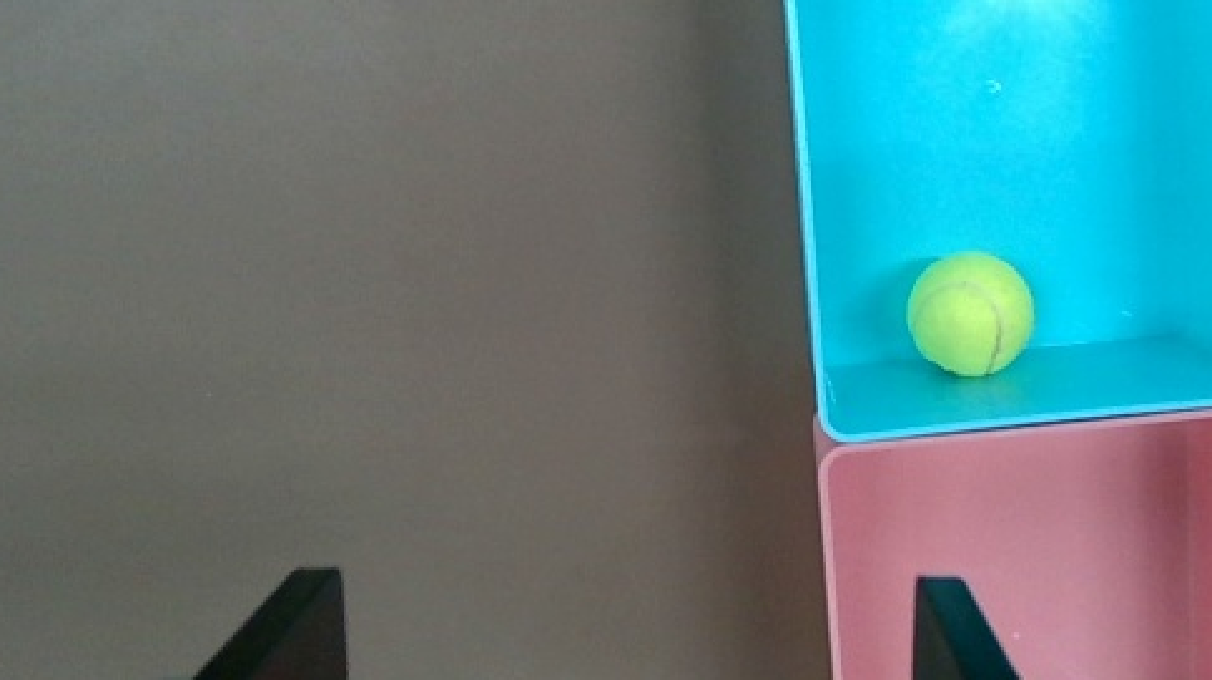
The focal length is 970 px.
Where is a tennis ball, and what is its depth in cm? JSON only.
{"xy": [972, 309], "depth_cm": 50.0}
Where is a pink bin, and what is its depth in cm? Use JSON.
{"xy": [1132, 553], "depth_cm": 58.2}
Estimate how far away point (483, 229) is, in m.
0.55
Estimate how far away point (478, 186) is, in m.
0.55
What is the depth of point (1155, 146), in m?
0.55
